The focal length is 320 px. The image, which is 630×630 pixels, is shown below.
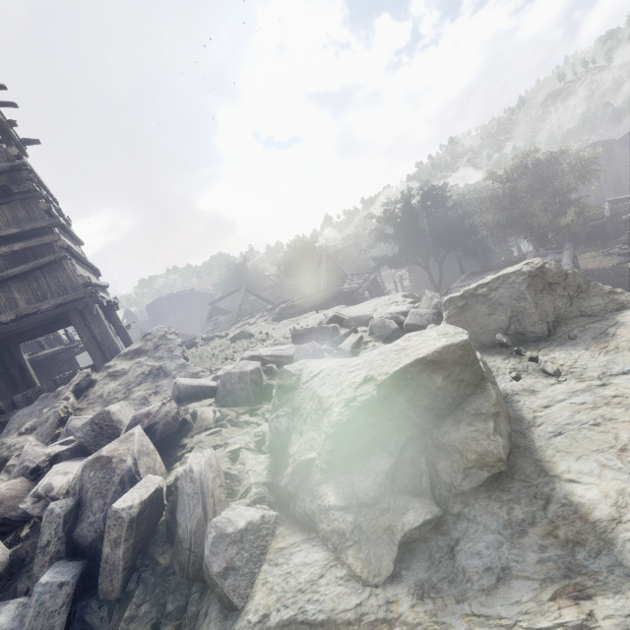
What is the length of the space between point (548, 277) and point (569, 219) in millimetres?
26878

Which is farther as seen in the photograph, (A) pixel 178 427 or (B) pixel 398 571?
(A) pixel 178 427

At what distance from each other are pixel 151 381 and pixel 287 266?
37213 millimetres

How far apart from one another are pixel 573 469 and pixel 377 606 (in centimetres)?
107

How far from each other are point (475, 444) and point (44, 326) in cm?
1106

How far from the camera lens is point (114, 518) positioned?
5.41 feet

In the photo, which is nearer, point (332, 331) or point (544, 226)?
point (332, 331)

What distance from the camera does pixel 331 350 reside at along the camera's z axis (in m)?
4.09

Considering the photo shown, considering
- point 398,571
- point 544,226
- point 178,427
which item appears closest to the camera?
point 398,571

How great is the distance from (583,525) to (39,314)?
10166 mm

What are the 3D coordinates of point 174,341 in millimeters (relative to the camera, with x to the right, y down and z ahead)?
(-2674, 497, 6004)

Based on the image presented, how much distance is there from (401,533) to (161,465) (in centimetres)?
184

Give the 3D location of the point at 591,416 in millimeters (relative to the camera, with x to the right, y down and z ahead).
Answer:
(1514, 559, 1728)

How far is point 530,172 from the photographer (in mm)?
26547

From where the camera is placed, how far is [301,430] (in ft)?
7.42

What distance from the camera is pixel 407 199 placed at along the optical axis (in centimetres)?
3303

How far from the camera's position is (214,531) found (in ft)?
5.26

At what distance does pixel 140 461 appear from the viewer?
213 centimetres

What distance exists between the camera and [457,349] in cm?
179

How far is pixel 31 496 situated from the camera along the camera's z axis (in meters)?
2.08

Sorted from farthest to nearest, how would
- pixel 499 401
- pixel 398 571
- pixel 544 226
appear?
1. pixel 544 226
2. pixel 499 401
3. pixel 398 571

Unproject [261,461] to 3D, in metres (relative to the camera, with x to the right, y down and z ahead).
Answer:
(-0.40, 1.08, 2.33)

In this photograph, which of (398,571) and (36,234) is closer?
(398,571)
